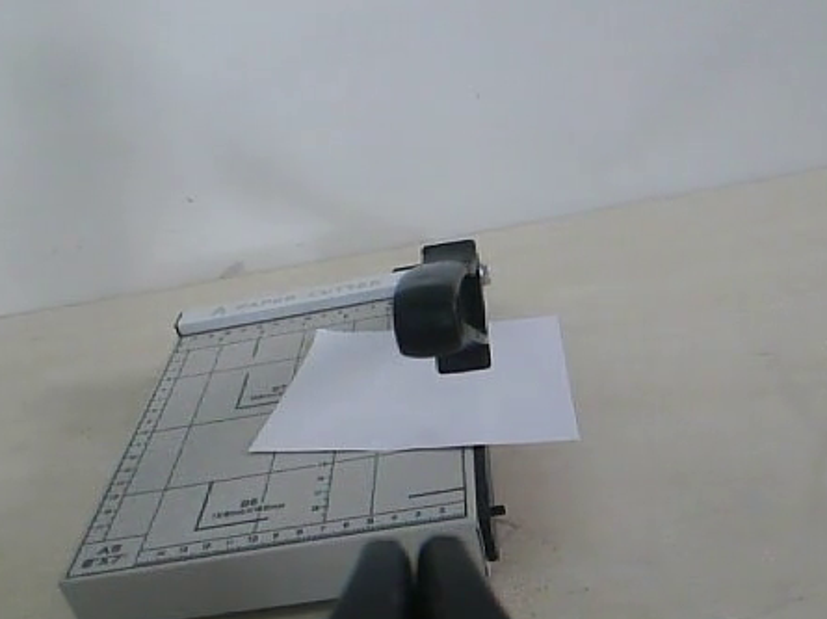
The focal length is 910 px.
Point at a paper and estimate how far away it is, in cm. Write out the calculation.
Position in the image: (359, 396)
Edges: (283, 396), (567, 378)
Size in pixels = √((567 − 283)² + (396 − 378)²) = 285 px
True size ≈ 14.5 cm
Distance = focal length × true size ÷ size in pixels = 910 × 14.5 ÷ 285 = 46.3 cm
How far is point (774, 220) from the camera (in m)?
0.602
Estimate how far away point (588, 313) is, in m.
0.553
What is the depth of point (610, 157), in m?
0.654
